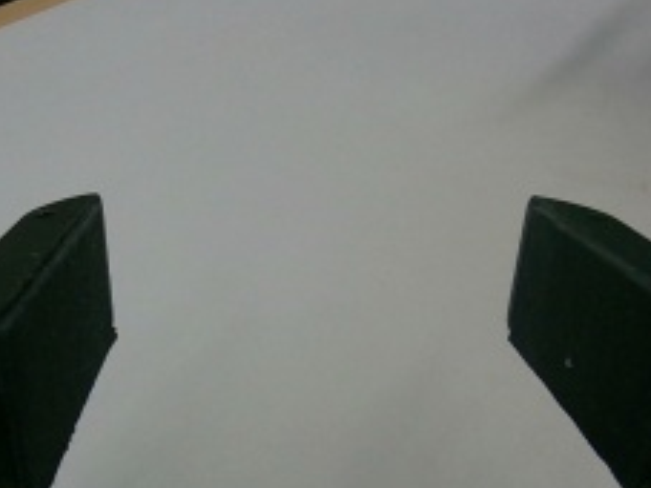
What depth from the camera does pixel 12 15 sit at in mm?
471

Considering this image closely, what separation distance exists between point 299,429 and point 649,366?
125 millimetres

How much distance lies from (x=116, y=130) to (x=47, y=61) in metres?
0.119

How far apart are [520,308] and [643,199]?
0.630 ft

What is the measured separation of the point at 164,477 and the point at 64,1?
44.6 cm

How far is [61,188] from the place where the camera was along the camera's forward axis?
28.9 cm

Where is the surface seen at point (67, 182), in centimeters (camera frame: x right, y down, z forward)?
(-12.5, -3.0, 29.3)

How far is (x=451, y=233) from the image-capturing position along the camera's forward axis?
0.259 meters

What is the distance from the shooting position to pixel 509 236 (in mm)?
257

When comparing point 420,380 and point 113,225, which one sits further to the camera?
point 113,225

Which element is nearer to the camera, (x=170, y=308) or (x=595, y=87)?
(x=170, y=308)

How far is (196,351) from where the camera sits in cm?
21.2

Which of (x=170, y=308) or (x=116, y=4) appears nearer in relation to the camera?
(x=170, y=308)

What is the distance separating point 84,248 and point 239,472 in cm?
10.9

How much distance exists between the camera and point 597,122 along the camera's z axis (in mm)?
323

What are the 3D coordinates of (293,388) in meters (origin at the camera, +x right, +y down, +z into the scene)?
(-0.011, 0.047, 0.200)

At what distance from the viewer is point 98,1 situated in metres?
0.489

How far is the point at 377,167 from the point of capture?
0.971ft

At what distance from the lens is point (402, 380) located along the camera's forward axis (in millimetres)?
203

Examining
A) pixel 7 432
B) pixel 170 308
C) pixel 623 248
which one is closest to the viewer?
pixel 7 432

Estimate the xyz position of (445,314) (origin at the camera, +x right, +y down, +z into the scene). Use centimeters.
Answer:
(4.2, 2.5, 22.5)

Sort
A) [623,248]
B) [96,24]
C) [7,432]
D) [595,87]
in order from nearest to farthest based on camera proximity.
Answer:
[7,432], [623,248], [595,87], [96,24]

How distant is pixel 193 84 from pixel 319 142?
0.334ft
